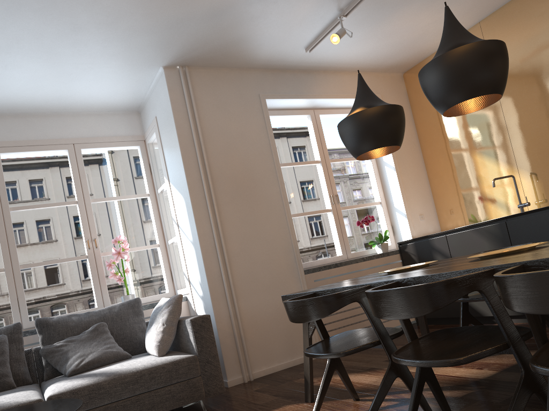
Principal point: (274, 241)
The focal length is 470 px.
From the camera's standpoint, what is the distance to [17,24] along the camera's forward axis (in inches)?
123

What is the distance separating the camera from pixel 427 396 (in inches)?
101

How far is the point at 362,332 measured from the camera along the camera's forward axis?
8.46ft

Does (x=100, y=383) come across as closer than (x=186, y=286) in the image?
Yes

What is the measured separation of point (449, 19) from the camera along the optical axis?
231 centimetres

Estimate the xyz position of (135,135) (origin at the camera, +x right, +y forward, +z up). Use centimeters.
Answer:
(-143, 486, 108)

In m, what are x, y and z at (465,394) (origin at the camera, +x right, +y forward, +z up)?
(0.99, 2.46, -0.80)

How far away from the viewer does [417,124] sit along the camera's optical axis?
541 centimetres

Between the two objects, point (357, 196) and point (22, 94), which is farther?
point (357, 196)

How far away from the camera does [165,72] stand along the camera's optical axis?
4115 millimetres

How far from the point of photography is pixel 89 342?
3535 millimetres

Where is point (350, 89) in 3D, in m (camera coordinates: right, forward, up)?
(0.81, 5.08, 1.62)

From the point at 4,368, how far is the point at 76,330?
1.81ft

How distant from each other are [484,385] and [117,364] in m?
2.36

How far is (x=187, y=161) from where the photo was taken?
4.07m

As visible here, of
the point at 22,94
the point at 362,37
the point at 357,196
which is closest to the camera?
the point at 22,94

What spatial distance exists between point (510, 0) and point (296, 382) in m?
3.85

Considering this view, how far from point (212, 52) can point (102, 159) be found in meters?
55.8

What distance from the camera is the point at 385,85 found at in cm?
533

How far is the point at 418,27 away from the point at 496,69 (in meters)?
2.59

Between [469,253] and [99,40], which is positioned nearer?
[99,40]

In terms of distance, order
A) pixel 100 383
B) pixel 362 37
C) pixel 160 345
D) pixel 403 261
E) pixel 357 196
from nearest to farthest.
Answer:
pixel 100 383 < pixel 160 345 < pixel 362 37 < pixel 403 261 < pixel 357 196

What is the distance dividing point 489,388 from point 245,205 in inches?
98.5
